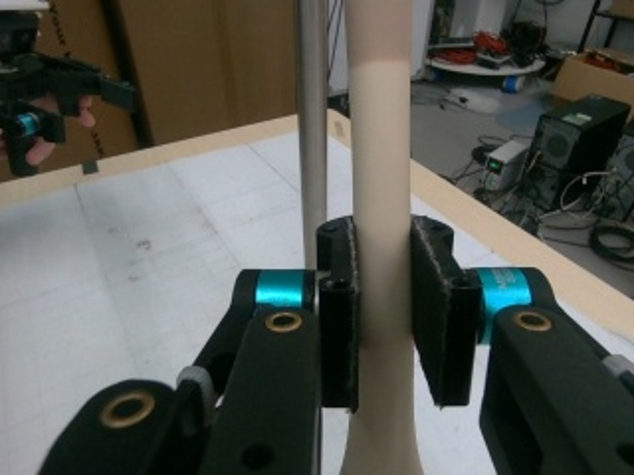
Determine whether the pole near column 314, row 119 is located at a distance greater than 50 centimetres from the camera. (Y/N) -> N
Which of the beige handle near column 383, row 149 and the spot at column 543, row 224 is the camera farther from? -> the spot at column 543, row 224
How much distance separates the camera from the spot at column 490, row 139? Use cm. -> 232.0 centimetres
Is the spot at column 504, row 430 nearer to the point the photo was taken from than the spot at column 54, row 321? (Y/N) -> Y
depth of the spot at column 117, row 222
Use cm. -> 53.8 centimetres
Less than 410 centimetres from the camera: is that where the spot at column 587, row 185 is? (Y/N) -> Y
